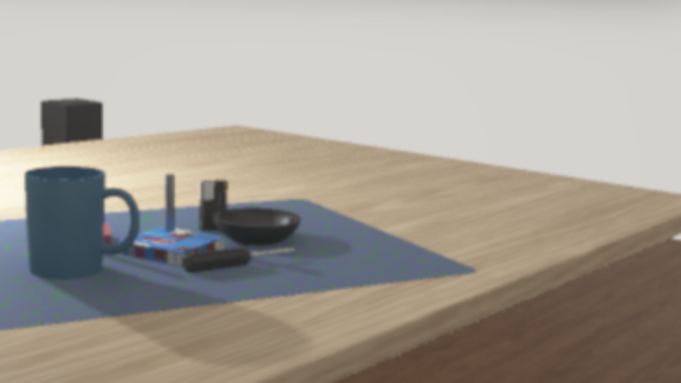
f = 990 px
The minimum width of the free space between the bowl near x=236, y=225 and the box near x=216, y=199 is 0.3 inches.
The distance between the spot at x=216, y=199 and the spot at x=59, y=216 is 10.8 inches.
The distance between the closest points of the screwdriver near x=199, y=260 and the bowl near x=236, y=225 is 1.7 inches.
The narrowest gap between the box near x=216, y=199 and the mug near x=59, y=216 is 7.2 inches.
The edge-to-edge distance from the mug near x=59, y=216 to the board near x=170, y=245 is 1.7 inches.
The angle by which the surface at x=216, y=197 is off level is 90°.
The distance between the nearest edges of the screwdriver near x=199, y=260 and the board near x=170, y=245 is 0.6 inches.
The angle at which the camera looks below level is 11°.
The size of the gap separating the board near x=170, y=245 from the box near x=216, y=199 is 2.4 inches.
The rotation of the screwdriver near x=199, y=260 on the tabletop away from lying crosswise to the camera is 35°.
